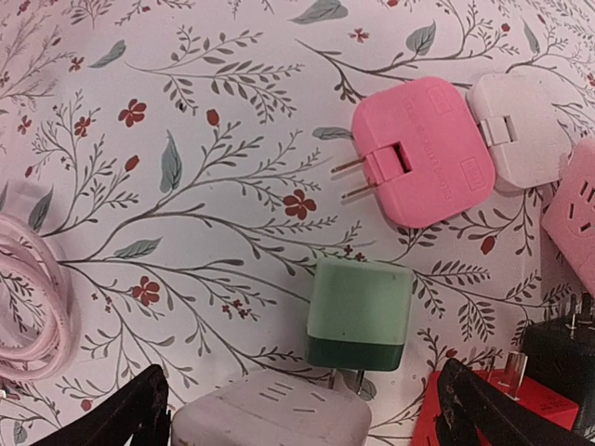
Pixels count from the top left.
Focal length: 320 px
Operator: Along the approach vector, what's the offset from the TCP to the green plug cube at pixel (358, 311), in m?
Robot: About 0.031 m
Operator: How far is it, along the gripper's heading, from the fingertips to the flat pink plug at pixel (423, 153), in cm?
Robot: About 6.9 cm
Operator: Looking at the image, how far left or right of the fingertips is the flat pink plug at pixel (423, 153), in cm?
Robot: Right 5.4 cm
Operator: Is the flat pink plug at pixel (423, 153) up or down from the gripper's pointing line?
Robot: Up
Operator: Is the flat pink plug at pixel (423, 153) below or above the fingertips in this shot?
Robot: Above
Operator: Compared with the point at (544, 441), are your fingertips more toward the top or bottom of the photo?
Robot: Top
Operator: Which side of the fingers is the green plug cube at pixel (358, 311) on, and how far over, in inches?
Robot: Right 0.9 in
